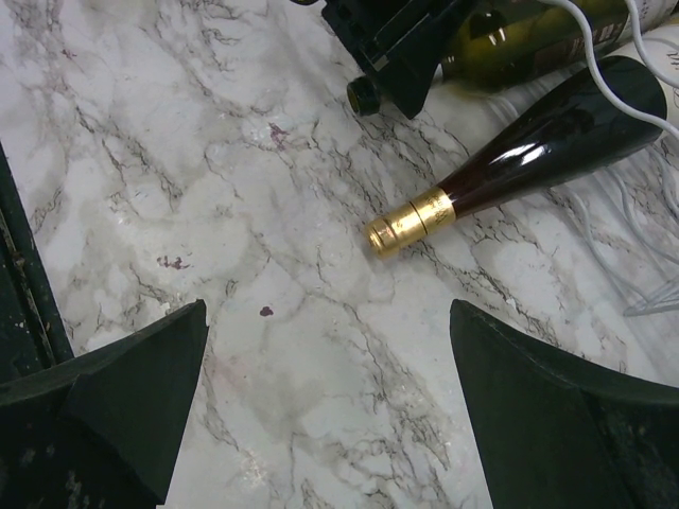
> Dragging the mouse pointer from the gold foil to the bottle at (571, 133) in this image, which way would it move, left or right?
right
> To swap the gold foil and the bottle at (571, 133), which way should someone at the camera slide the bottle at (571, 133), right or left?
left
